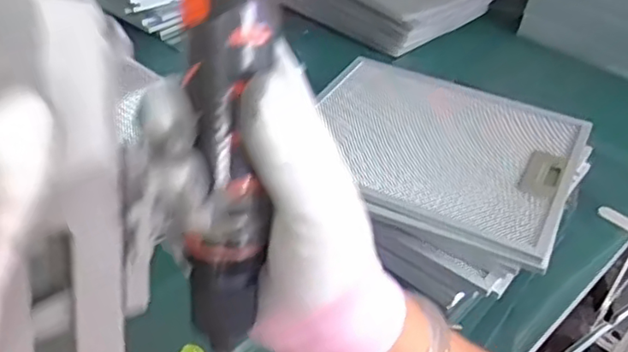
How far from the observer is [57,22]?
0.160m

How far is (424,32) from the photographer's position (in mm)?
1171

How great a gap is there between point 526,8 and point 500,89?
17.8 centimetres

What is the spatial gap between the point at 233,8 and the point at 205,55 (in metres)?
0.019

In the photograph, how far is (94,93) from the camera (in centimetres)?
17.2

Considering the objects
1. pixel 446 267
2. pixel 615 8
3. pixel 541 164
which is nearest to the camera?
pixel 446 267

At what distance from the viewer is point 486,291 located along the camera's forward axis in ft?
2.092

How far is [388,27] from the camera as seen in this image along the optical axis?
1100 mm

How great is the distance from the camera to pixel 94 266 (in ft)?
0.686

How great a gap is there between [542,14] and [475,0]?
0.539ft

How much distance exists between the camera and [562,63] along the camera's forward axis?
116.0cm

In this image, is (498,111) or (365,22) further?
(365,22)

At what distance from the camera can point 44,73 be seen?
0.530 feet

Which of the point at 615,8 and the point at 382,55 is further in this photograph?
the point at 382,55

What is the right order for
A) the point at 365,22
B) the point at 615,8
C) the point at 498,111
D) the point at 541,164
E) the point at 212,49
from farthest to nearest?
the point at 365,22 → the point at 615,8 → the point at 498,111 → the point at 541,164 → the point at 212,49

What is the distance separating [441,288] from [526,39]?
2.314ft

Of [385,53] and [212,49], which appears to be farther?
[385,53]

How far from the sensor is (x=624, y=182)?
118.0 centimetres

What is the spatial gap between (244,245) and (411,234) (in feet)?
1.482

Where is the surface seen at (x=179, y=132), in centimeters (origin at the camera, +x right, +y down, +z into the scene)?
(-4.7, -1.5, 21.8)

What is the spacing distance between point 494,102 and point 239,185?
2.231 ft

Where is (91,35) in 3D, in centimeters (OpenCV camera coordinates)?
(-6.0, -3.8, 16.7)

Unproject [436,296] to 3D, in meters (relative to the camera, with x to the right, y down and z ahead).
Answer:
(0.138, 0.136, 0.696)
